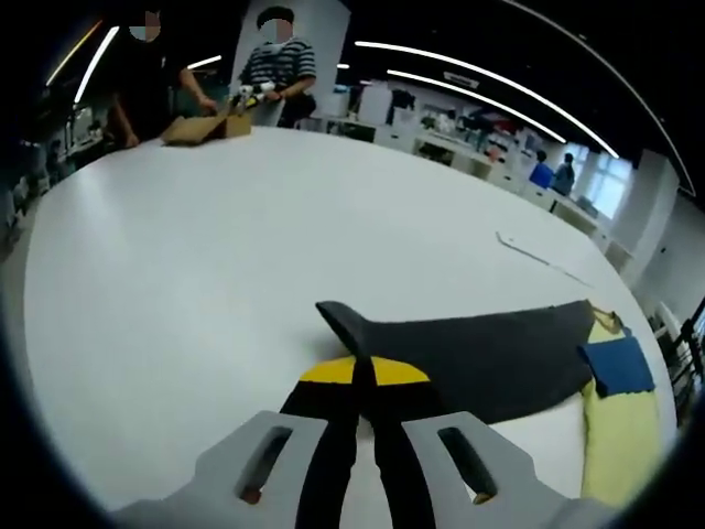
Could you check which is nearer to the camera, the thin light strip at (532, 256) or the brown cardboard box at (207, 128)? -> the thin light strip
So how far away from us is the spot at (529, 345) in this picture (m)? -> 0.191 meters
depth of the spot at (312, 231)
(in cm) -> 30.3 centimeters
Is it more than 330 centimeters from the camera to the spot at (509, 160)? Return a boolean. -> false
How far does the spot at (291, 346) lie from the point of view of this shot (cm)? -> 16.2 centimeters
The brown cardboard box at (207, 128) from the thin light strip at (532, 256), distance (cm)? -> 105.6 centimeters
